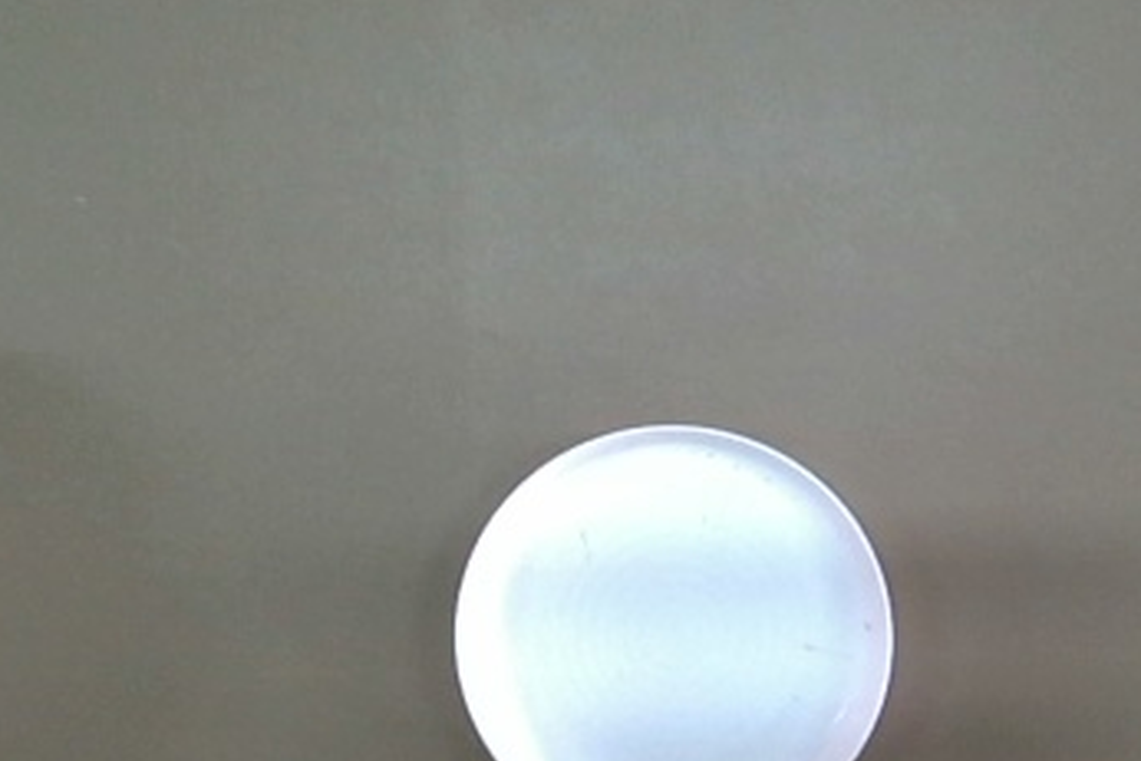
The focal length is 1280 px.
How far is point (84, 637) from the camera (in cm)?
55.7
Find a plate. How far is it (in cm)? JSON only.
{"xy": [671, 607], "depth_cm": 55.4}
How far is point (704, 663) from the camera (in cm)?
55.8
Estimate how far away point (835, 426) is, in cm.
54.4
